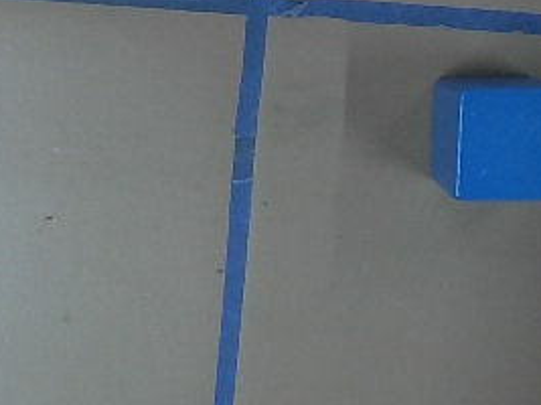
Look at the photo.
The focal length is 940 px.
3D distance between pixel <485, 306> and pixel <333, 351>: 7.9 centimetres
pixel <175, 47> depth estimate: 44.5 centimetres
pixel <43, 248> z distance from camera: 46.2 centimetres
